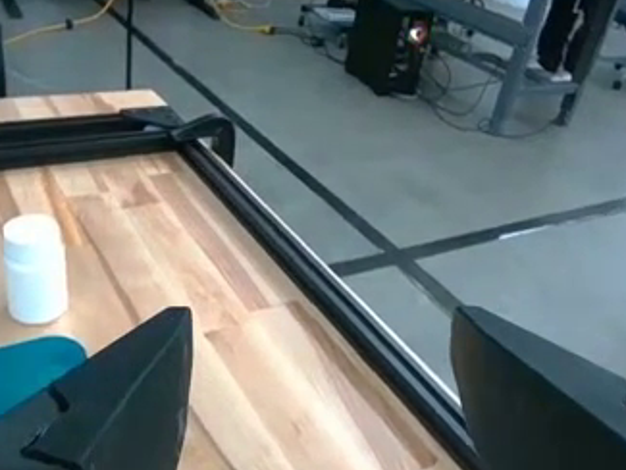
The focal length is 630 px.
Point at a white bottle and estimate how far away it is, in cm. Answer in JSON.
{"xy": [35, 257], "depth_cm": 41.4}
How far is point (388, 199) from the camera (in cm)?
258.5
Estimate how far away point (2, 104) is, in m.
0.744
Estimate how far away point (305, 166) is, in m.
2.749
